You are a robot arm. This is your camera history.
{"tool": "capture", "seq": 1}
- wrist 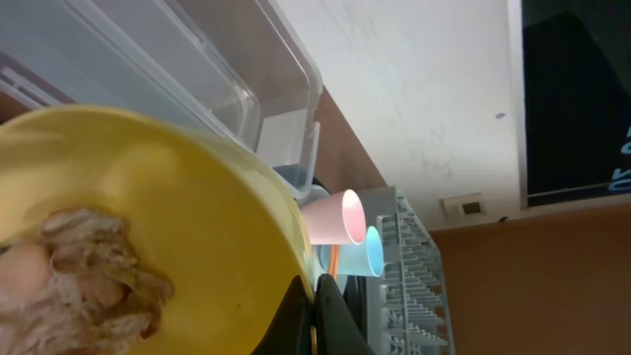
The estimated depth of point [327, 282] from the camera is 0.085 meters.
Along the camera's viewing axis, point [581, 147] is 0.822 meters out.
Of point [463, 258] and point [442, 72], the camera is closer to point [442, 72].
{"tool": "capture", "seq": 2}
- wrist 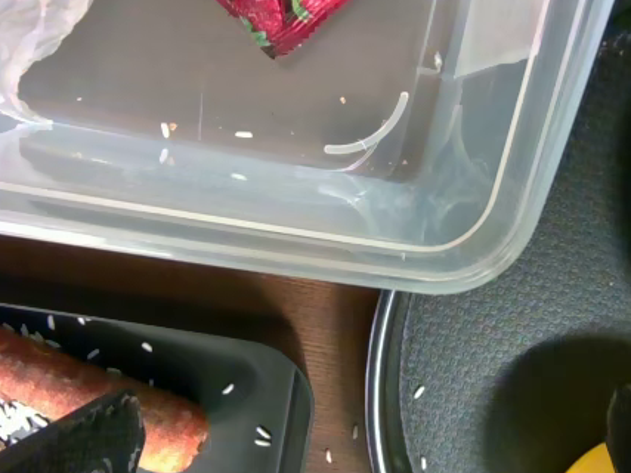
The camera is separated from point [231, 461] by 0.223 meters.
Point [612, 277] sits 0.194 meters from the camera.
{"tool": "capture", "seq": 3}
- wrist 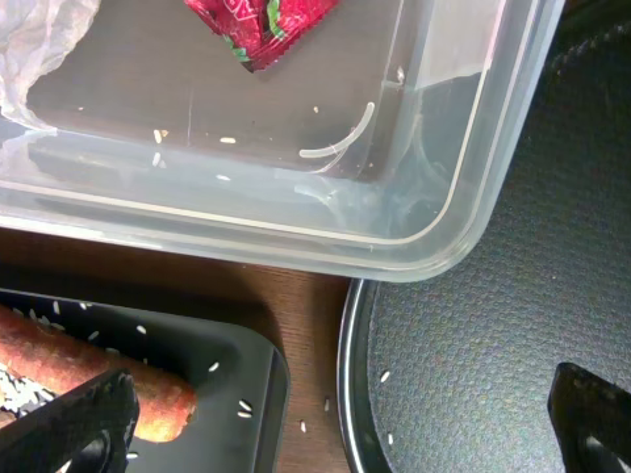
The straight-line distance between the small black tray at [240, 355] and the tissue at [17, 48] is 0.157 meters.
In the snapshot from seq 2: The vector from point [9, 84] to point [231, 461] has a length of 0.175 meters.
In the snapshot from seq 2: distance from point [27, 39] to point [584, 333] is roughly 0.247 meters
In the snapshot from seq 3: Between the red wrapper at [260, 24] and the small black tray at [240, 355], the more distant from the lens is the small black tray.
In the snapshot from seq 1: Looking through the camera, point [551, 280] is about 1.023 meters away.
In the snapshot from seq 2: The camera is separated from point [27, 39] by 0.180 meters.
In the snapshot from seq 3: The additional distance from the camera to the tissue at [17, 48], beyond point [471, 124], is 0.074 meters.
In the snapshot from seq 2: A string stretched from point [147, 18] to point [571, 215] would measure 0.184 meters.
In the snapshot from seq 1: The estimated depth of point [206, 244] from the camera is 0.132 meters.
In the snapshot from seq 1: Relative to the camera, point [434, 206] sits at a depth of 1.106 meters.
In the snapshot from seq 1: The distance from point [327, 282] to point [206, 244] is 0.067 meters.
